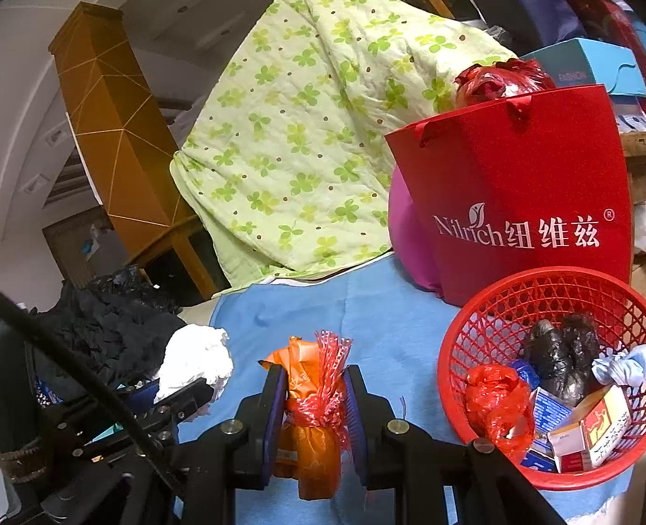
Which one's nearer, the surface at x=96, y=432 or the surface at x=285, y=256?
Answer:
the surface at x=96, y=432
Camera-to-surface at x=212, y=129 range? In centimetres, please.
Answer:
118.6 cm
What is the distance between the camera and the surface at x=444, y=310? In centimetres, please.
Answer:
49.3 cm
I need to know if the surface at x=261, y=349 is closer than 120 cm to the camera.
Answer:
yep
Which has the larger depth value, the surface at x=135, y=221 or the surface at x=365, y=53?
Answer:
the surface at x=135, y=221
